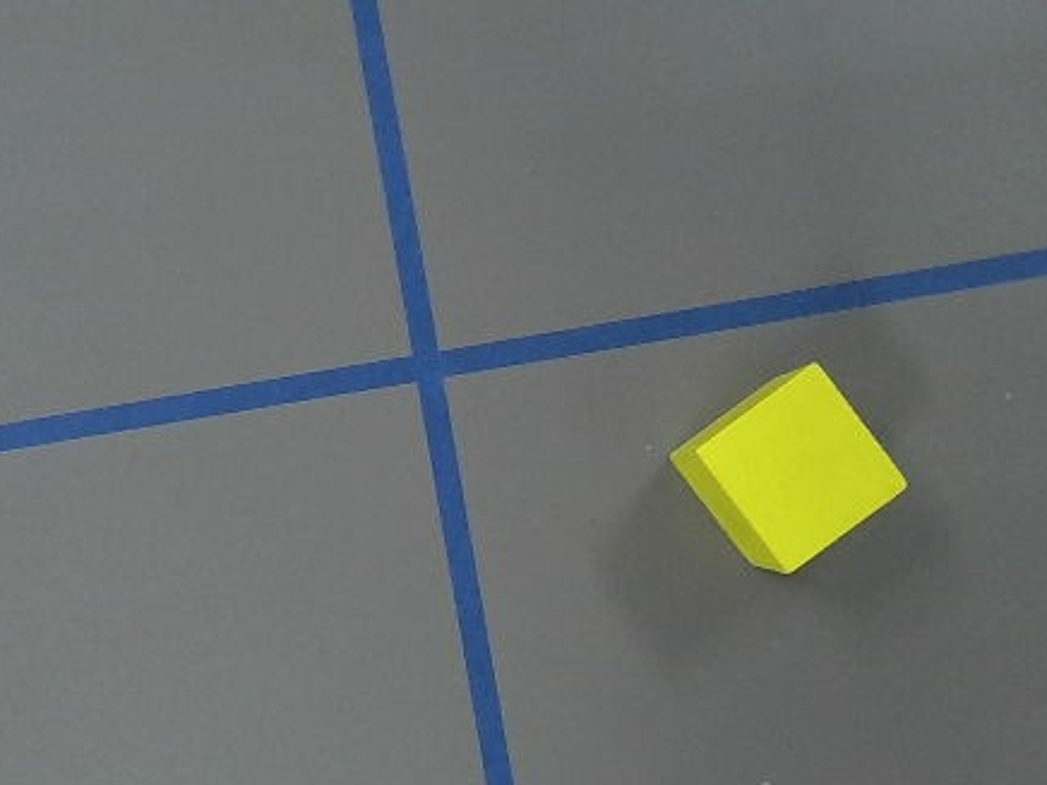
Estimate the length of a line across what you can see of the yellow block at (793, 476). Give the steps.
Actual size ≈ 5.6 cm
Edge pixels: (740, 404), (839, 539)
Size in the image = √((839 − 740)² + (539 − 404)²) = 167 px
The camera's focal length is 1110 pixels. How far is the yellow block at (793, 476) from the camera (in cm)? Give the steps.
Distance from the camera = focal length × actual size ÷ size in the image = 1110 × 5.6 ÷ 167 = 37.2 cm
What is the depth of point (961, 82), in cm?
42.1
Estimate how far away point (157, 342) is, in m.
0.427
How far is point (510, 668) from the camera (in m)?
0.419
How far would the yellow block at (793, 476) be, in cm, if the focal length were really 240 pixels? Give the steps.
Distance from the camera = focal length × actual size ÷ size in the image = 240 × 5.6 ÷ 167 = 8.0 cm
